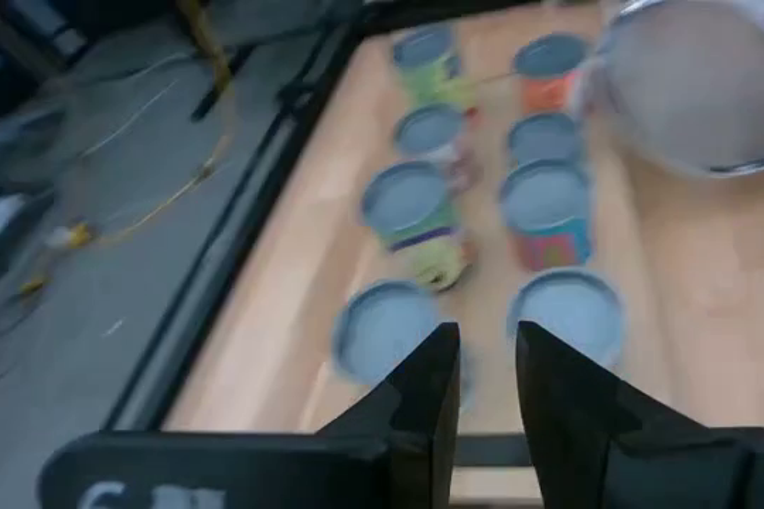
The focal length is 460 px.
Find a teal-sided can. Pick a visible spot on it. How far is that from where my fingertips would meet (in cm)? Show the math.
Where the fingertips would meet: pixel (485, 339), depth ≈ 11.0 cm
Teal-sided can: pixel (427, 58), depth ≈ 40.5 cm
Forward = object depth - fingertip depth = 40.5 - 11.0 = 29.5 cm
Right of the fingertips ≈ -2.3 cm
Down from the fingertips ≈ -19.7 cm
Distance = √(forward² + right² + down²) = √(29.5² + (-2.3)² + (-19.7)²) = 35.5 cm
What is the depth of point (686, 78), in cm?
42.0
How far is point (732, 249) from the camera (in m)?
0.356
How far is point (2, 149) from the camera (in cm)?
293.4
